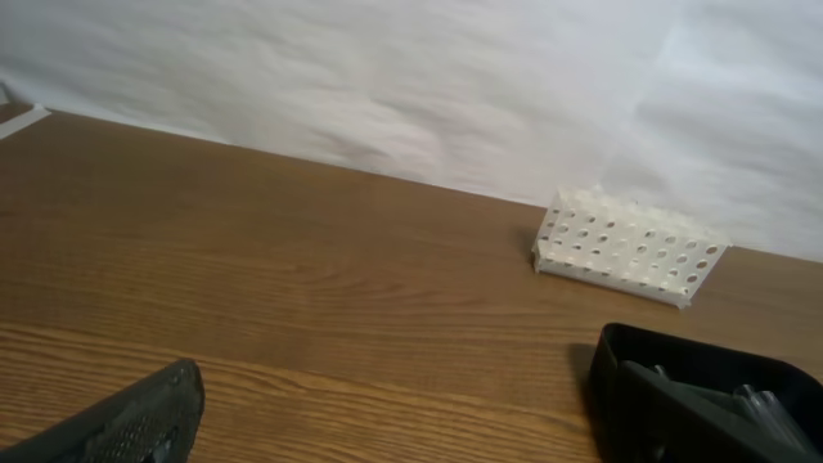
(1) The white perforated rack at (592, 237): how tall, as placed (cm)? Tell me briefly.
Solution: In this pose, the height of the white perforated rack at (592, 237) is 9.0 centimeters.
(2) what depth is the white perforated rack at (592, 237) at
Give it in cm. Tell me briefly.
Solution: Measured from the camera, the white perforated rack at (592, 237) is 46.3 centimeters away.
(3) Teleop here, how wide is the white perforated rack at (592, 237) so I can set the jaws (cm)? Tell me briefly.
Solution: The white perforated rack at (592, 237) is approximately 9.9 centimeters in width.
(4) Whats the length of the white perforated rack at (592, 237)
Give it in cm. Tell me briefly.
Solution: Taking its longest dimension, the white perforated rack at (592, 237) measures about 19.4 centimeters.
